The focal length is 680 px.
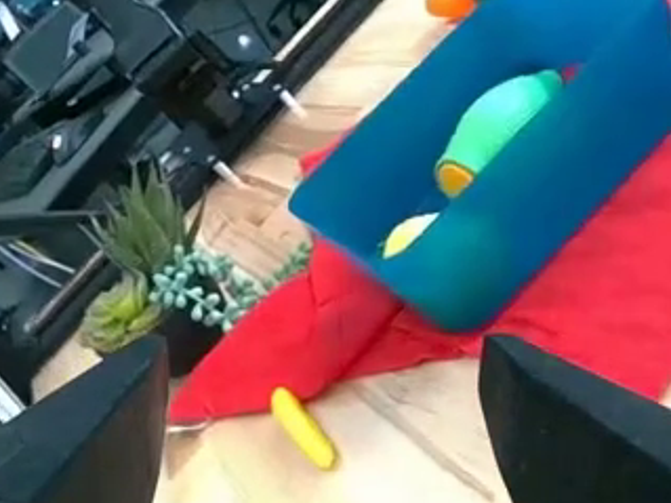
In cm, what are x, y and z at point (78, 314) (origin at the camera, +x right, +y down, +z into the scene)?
(-27.6, 6.8, 70.9)

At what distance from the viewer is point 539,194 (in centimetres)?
31.4

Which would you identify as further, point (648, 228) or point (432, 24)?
point (432, 24)

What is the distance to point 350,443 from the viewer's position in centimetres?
33.6

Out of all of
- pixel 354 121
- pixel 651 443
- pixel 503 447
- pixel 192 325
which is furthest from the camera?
pixel 354 121

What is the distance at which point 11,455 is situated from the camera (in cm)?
6.4

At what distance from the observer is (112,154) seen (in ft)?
3.62

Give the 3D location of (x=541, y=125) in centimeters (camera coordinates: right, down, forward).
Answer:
(8.7, -5.4, 30.0)

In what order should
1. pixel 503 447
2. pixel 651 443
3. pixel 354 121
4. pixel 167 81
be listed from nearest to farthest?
pixel 651 443, pixel 503 447, pixel 354 121, pixel 167 81

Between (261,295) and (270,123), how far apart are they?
0.34 metres

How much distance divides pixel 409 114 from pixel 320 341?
14.3 cm

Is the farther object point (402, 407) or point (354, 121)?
point (354, 121)

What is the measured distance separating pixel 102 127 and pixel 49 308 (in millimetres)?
455

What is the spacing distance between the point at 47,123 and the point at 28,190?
0.32m

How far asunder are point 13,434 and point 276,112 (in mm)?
706

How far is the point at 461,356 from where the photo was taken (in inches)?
12.92

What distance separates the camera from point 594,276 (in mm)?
311

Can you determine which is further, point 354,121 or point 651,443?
point 354,121

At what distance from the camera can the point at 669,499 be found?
0.07 m

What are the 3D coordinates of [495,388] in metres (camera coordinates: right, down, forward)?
(0.023, 0.020, 0.101)

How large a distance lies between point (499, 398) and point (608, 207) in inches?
10.28

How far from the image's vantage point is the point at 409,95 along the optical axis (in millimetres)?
406

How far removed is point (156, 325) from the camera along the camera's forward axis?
44.4 cm
